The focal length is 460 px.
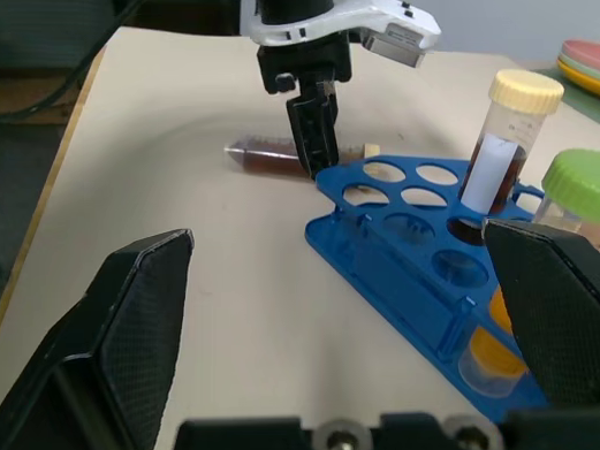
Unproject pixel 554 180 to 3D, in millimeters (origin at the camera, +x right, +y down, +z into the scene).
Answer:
(87, -15, 155)

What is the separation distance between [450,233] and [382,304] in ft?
0.177

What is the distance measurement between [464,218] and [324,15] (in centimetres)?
14.4

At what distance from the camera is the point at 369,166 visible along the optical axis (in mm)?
306

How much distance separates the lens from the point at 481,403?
0.656 ft

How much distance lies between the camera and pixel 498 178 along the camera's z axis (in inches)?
9.59

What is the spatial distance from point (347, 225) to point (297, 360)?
0.076m

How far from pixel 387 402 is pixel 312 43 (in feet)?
0.686

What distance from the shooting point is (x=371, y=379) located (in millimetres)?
211

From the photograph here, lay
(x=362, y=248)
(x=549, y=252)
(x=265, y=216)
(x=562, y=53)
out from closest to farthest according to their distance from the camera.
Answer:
(x=549, y=252)
(x=362, y=248)
(x=265, y=216)
(x=562, y=53)

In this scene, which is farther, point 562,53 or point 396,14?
point 562,53

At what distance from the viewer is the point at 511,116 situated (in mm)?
220

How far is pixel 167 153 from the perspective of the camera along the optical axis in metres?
0.352

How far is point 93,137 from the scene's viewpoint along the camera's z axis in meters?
0.360

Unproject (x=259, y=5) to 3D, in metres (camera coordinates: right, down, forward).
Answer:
(-0.025, -0.136, 0.283)

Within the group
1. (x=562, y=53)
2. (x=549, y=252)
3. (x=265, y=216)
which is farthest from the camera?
(x=562, y=53)

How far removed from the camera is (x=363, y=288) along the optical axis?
0.245 m

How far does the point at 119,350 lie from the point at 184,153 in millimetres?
306

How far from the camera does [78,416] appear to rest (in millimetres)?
61

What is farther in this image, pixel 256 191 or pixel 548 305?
pixel 256 191

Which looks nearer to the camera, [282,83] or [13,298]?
[13,298]

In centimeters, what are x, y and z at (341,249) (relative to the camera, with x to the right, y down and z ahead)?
(2.5, 1.4, 27.3)

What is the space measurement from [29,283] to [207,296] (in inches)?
3.66
